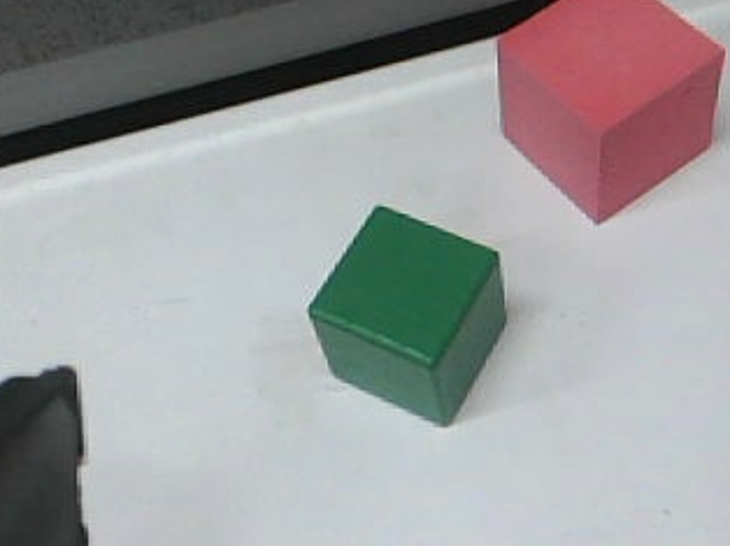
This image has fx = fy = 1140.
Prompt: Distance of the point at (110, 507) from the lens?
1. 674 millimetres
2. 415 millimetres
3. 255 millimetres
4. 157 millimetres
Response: 2.

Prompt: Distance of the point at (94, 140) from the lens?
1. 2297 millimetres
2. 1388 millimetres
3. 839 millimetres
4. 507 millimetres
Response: 4.

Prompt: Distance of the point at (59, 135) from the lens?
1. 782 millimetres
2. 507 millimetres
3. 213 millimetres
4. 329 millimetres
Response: 2.

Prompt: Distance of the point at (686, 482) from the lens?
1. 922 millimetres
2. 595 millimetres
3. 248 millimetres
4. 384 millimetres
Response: 4.

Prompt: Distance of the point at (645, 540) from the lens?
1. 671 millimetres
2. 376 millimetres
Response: 2.

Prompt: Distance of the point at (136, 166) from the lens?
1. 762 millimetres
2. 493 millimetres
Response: 2.

